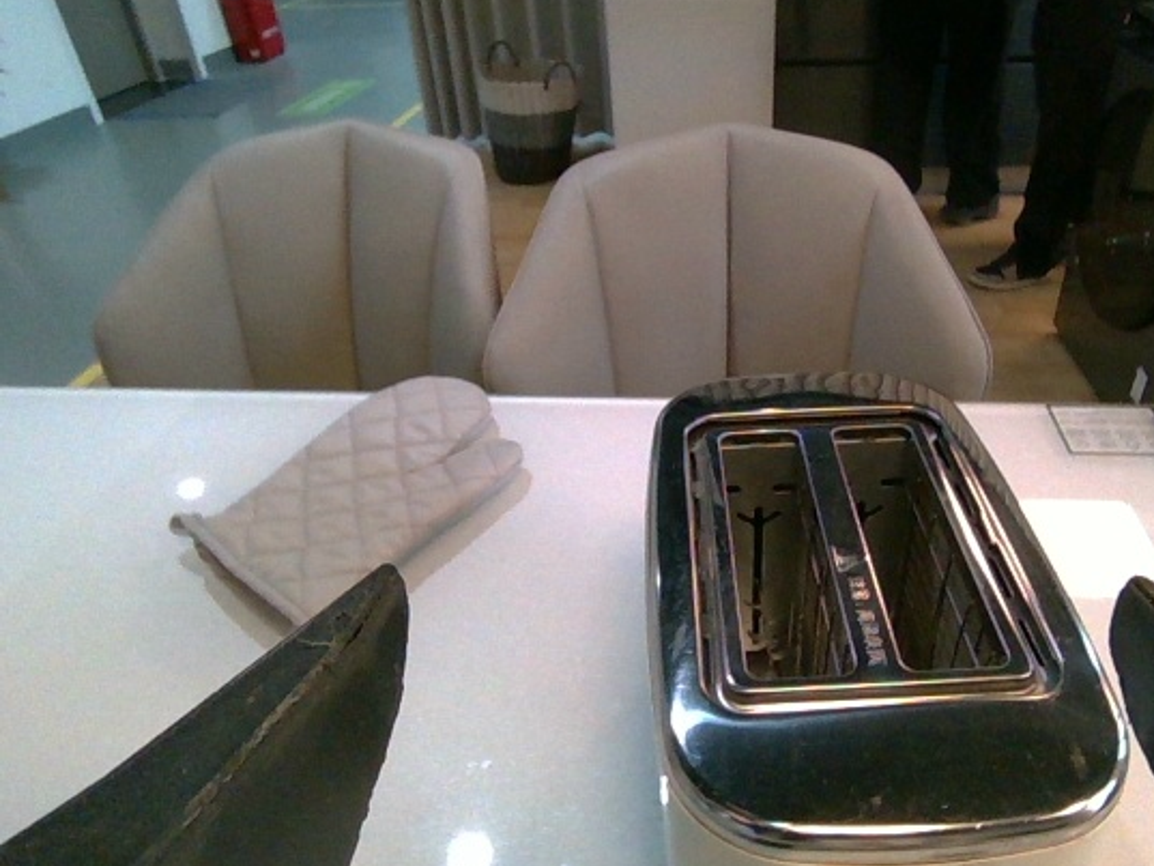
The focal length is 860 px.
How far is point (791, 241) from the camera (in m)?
0.90
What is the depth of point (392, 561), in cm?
57.6
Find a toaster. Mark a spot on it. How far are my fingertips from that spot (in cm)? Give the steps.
Where the fingertips would meet: pixel (754, 601), depth ≈ 10.0 cm
Toaster: pixel (890, 727), depth ≈ 26.8 cm
Ahead = object depth - fingertip depth = 26.8 - 10.0 = 16.8 cm
Right of the fingertips ≈ 5.6 cm
Down from the fingertips ≈ 7.7 cm
Distance = √(ahead² + right² + down²) = √(16.8² + 5.6² + 7.7²) = 19.3 cm
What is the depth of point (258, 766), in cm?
7.0
